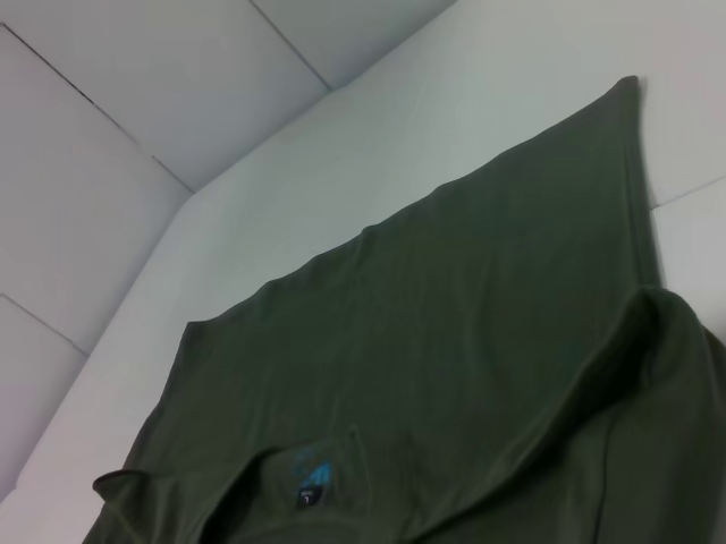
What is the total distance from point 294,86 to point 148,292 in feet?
1.265

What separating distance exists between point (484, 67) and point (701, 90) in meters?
0.295

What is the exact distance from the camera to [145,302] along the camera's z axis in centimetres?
101.7

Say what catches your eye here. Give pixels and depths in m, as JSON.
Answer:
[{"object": "light panelled wall", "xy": [149, 102], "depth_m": 1.164}]

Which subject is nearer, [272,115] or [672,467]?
[672,467]

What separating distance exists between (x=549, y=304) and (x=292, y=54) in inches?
29.63

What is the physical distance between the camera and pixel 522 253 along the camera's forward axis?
0.437m

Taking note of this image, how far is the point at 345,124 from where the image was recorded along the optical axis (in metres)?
0.898

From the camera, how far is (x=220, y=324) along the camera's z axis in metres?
0.728

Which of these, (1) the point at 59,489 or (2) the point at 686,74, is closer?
(2) the point at 686,74

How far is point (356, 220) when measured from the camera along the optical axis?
65.9cm

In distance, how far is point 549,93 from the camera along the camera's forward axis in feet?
1.822

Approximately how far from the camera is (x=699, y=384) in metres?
0.268

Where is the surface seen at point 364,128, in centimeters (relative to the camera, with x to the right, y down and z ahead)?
(-0.6, -17.6, 82.7)

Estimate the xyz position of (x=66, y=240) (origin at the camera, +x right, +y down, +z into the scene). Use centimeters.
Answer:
(-47.4, -5.3, 108.5)

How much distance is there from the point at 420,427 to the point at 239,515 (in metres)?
0.155

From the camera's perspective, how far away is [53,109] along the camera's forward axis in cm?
114.6

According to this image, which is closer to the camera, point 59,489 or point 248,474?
point 248,474
